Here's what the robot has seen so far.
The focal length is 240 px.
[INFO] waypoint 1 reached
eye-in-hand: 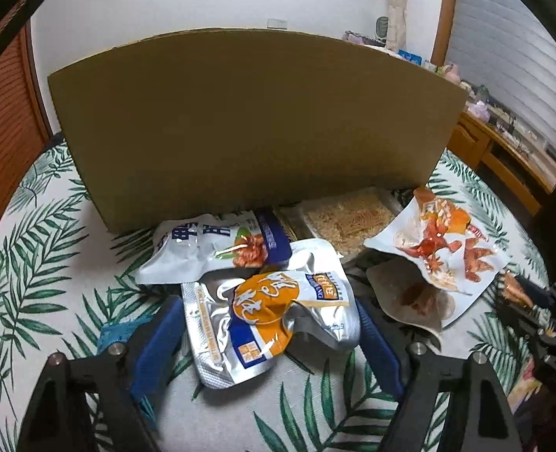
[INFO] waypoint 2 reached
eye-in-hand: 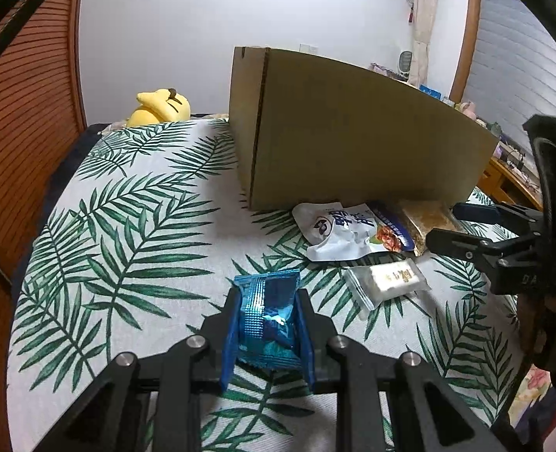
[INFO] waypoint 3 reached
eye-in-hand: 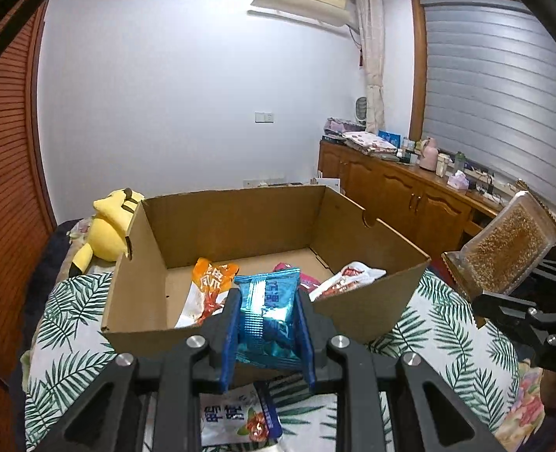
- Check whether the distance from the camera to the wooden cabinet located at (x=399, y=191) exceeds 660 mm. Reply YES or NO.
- YES
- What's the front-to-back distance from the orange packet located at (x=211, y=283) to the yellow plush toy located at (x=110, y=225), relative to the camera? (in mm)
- about 368 mm
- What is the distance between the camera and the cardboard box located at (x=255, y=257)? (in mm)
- about 416 mm
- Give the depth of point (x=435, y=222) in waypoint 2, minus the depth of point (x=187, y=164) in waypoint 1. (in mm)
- 66 mm
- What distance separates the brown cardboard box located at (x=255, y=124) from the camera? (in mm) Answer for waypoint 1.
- about 122 mm
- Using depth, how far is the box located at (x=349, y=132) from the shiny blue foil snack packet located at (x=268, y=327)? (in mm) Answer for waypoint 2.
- about 136 mm
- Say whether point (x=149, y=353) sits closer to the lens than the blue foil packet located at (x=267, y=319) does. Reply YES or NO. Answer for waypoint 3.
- NO
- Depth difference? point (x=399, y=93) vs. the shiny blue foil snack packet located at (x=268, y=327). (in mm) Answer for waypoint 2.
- about 36 mm
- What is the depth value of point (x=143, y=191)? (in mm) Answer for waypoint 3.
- about 1750 mm
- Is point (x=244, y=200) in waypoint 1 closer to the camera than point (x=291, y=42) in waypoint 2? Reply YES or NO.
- YES
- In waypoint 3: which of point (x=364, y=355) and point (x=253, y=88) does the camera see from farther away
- point (x=253, y=88)
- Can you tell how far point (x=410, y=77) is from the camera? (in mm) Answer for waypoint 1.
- about 119 mm
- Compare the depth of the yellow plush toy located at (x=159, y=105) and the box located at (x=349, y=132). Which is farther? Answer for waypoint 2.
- the yellow plush toy
